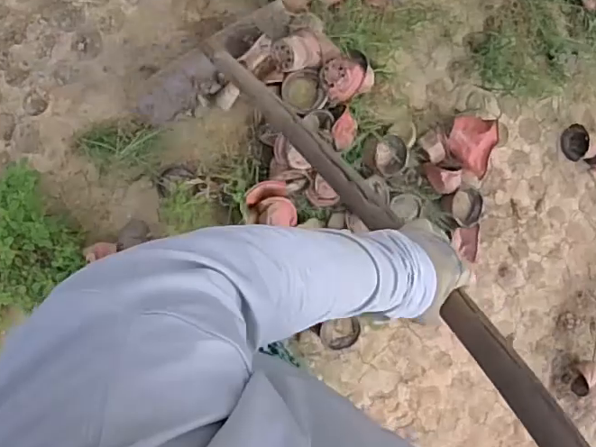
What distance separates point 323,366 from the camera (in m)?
1.32

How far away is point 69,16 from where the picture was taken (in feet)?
4.08

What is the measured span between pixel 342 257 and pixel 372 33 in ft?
3.27

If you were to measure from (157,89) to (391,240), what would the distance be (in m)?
0.87

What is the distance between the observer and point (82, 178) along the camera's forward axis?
4.041 ft

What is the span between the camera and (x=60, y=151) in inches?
47.93

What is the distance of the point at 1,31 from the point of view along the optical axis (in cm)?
122.3

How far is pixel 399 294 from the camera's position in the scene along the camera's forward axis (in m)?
0.45

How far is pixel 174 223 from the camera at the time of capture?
1144mm

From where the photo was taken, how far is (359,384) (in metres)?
1.36

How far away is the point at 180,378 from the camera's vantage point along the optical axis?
0.19 metres

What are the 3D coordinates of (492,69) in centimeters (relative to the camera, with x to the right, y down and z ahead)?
(50.1, -40.8, 134.3)

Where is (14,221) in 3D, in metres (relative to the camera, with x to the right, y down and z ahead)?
(-0.599, -0.019, 1.076)

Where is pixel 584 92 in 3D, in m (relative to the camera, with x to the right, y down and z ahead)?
(0.795, -0.388, 1.379)
